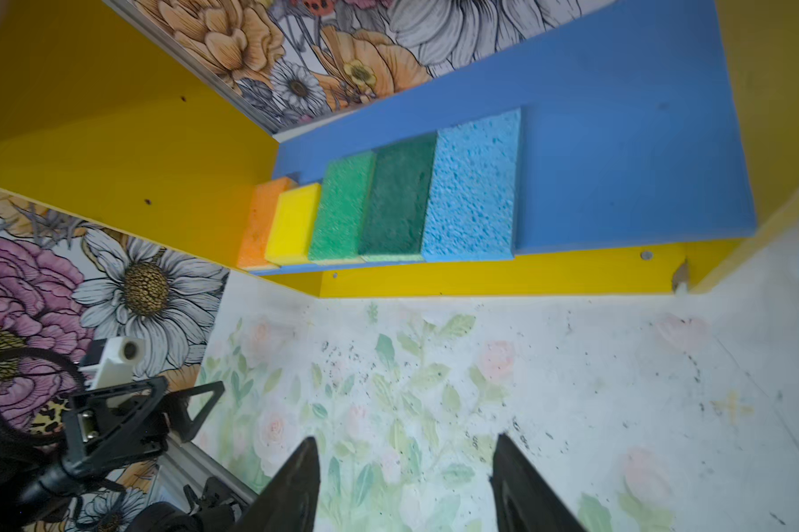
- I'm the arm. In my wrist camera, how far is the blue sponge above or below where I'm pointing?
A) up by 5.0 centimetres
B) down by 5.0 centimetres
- A
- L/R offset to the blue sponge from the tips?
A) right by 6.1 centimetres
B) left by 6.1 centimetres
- A
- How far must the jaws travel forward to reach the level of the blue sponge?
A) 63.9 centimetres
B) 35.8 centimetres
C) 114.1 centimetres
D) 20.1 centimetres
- D
